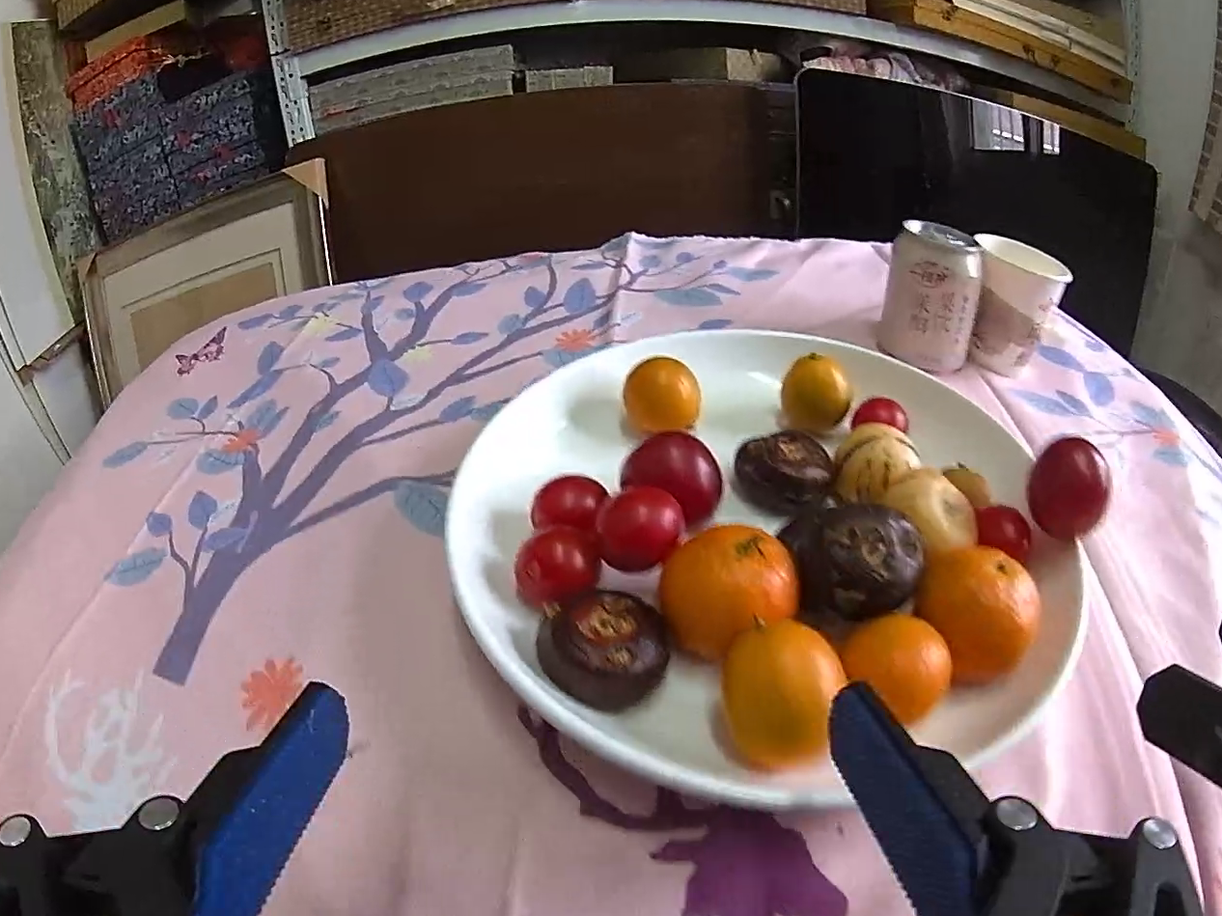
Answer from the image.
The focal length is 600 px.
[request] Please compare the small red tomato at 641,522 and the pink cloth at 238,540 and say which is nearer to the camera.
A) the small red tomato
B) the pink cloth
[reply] A
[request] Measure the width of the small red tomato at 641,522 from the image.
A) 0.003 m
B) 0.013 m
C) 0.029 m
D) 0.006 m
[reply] C
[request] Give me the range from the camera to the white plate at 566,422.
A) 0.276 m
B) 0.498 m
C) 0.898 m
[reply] A
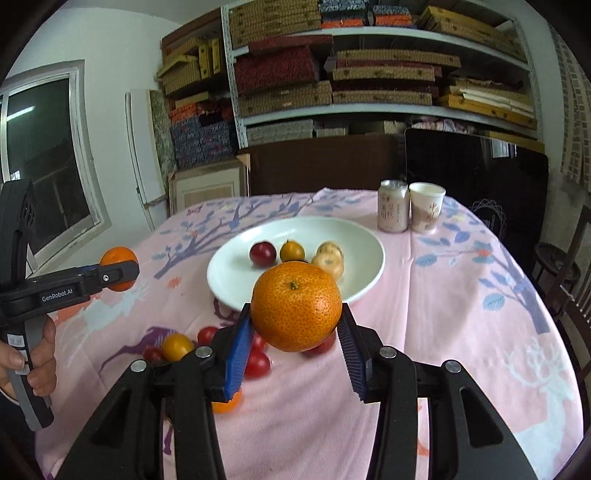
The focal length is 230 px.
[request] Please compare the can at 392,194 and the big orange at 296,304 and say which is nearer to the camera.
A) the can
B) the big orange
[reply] B
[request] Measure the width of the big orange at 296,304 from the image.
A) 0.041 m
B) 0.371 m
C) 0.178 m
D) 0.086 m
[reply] A
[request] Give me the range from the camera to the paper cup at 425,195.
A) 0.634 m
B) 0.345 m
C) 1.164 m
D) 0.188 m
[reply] B
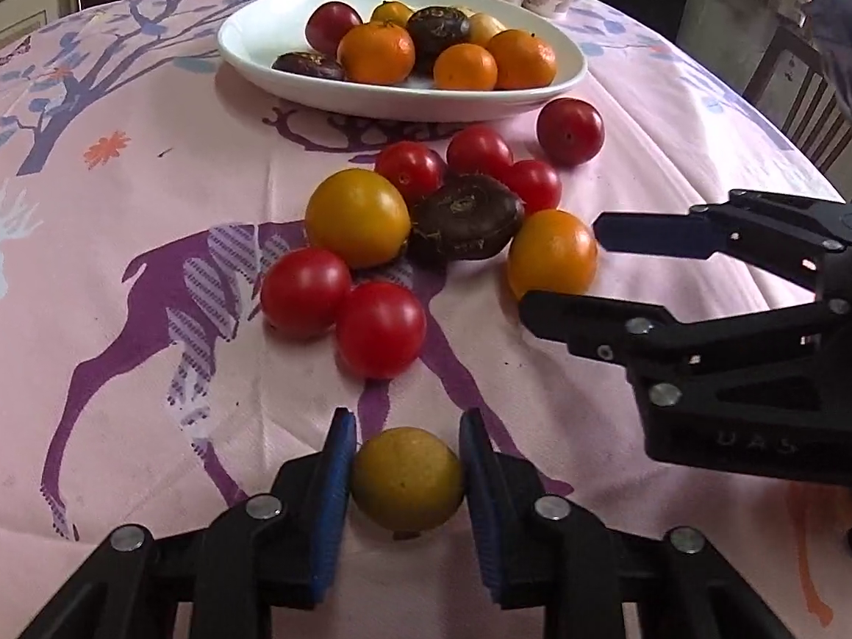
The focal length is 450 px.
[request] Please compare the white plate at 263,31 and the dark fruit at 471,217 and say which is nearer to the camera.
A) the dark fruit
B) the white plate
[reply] A
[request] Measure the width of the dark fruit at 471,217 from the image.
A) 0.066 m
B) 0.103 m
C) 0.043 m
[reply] C
